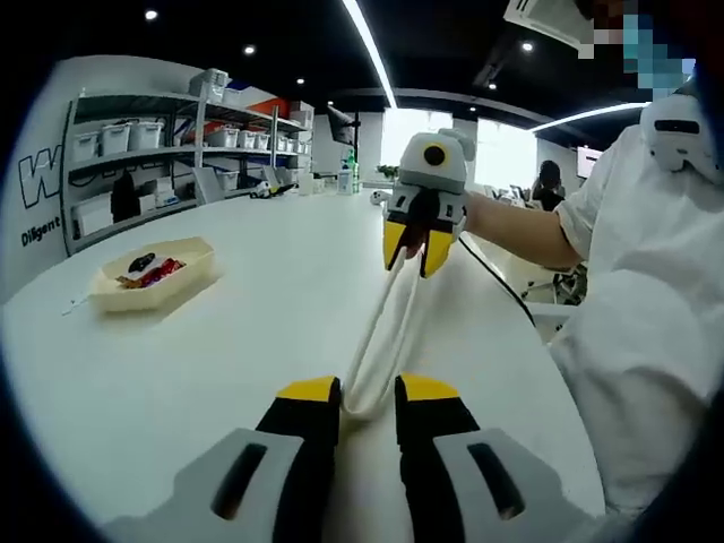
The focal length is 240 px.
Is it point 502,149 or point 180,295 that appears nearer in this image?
point 180,295

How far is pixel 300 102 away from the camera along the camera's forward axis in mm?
3862

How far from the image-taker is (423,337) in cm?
18.4

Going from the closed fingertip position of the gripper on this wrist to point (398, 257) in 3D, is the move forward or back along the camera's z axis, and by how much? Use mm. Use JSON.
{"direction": "forward", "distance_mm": 77}

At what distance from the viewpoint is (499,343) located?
0.174 meters

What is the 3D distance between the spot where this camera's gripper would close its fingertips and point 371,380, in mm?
27

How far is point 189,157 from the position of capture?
1979 mm

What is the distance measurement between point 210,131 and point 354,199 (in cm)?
262.7

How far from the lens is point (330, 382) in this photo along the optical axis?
9.6 cm

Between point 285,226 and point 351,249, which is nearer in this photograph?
point 351,249

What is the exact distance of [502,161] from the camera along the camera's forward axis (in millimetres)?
4572

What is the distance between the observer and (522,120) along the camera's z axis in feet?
12.652

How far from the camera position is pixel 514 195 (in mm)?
4235

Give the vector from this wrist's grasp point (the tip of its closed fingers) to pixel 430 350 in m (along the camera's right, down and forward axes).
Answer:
(0.051, 0.010, 0.046)

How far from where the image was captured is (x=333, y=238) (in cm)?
43.5

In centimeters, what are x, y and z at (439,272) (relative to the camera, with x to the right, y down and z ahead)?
(9.6, 0.1, 30.9)

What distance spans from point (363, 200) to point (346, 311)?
33.27 inches

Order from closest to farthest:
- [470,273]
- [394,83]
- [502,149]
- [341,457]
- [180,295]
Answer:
[341,457]
[180,295]
[470,273]
[394,83]
[502,149]

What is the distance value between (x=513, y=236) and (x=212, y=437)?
412 mm

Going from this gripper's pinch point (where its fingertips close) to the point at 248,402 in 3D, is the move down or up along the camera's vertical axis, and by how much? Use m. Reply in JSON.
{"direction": "down", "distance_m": 0.027}

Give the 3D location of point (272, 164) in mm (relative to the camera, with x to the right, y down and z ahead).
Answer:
(-1413, -1582, 3109)

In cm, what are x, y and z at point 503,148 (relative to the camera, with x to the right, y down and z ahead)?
(326.5, -291.2, 446.6)

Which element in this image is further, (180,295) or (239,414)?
(180,295)

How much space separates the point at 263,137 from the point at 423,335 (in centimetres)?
351.5

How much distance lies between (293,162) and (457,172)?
4.447 metres

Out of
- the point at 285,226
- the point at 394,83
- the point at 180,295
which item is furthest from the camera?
the point at 394,83

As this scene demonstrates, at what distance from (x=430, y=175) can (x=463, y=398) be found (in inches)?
8.60
